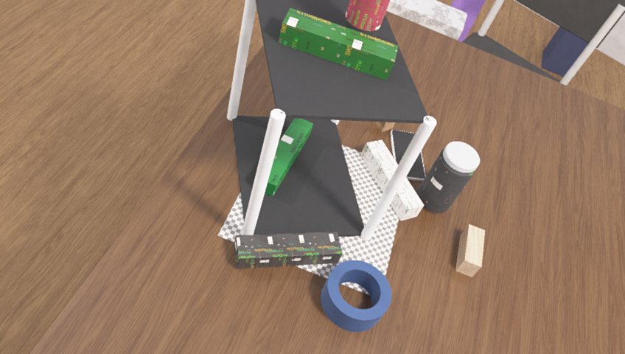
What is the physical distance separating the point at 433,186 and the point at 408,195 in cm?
5.3

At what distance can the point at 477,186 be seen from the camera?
4.045 feet

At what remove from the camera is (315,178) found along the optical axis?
112.6cm

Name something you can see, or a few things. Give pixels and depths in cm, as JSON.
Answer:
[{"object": "box", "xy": [382, 174], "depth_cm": 114.2}]

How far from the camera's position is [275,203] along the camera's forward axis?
1061 millimetres

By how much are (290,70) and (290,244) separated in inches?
12.57

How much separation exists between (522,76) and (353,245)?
851mm

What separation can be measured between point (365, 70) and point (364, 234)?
34.2cm

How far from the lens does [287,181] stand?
1104mm

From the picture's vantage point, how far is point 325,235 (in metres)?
1.002

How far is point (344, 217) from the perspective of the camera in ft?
3.537

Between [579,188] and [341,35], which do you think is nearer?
[341,35]

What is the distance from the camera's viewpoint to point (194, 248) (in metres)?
0.964

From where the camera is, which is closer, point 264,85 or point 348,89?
point 348,89

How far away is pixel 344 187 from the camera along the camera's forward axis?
3.702ft

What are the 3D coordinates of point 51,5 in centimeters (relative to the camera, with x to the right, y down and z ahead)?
(-116.6, -76.7, 242.3)

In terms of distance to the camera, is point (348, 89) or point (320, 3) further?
point (320, 3)

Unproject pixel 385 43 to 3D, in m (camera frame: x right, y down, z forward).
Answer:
(0.115, -0.213, 0.860)
